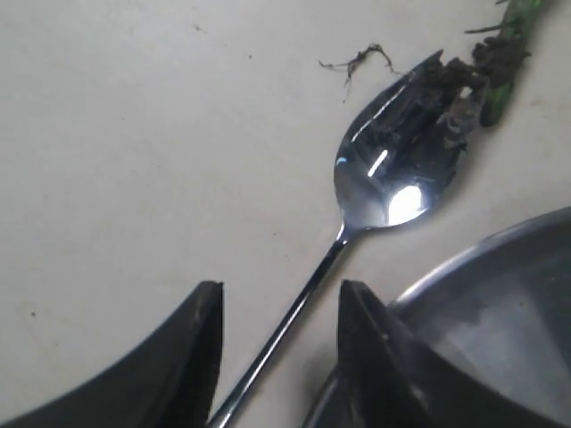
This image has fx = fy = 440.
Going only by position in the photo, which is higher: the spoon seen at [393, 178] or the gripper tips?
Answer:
The spoon seen at [393, 178] is higher in the photo.
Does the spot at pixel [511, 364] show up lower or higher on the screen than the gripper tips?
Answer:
The spot at pixel [511, 364] is lower in the picture.
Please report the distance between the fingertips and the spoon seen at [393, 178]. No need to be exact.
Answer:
The spoon seen at [393, 178] sits 6 centimetres from the gripper's fingertips.
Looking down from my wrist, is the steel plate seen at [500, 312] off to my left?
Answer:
nope
